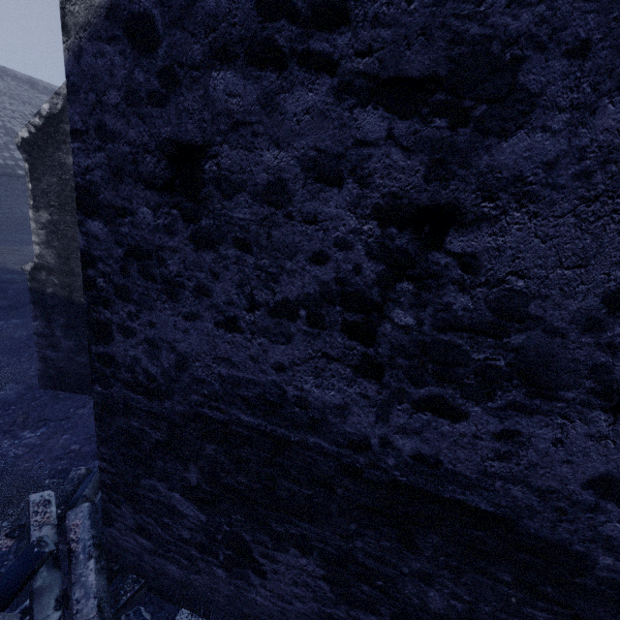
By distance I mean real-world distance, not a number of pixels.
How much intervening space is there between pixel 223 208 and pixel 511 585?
8.86ft

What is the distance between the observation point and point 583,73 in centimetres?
111

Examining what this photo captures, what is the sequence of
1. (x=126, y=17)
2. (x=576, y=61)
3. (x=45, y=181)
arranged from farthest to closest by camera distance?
1. (x=45, y=181)
2. (x=126, y=17)
3. (x=576, y=61)

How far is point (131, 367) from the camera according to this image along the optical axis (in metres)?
2.28

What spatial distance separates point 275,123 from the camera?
58.9 inches

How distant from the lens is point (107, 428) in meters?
2.57

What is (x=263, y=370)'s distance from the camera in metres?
1.90

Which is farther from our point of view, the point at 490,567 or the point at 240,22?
the point at 490,567

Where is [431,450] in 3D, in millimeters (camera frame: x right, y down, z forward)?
(661, 766, 1685)

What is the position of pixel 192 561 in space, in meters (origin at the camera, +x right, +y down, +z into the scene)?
(-1.02, 2.18, 2.69)

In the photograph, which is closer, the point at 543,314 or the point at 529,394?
the point at 543,314

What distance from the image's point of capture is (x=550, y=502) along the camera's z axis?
61.8 inches

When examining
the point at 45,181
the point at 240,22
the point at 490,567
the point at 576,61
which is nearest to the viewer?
the point at 576,61

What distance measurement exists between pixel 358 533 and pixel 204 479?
1.17 metres

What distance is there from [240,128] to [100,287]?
4.87 ft

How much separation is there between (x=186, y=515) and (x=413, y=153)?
3.02 metres

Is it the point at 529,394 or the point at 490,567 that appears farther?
the point at 490,567

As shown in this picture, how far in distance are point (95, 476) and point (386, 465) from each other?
384 cm

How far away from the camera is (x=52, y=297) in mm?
5016

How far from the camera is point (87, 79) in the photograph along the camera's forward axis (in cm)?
177

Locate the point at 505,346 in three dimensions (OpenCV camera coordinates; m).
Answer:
(0.90, 0.17, 1.42)

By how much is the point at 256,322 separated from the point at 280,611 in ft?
8.15

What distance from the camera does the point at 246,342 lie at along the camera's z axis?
189cm
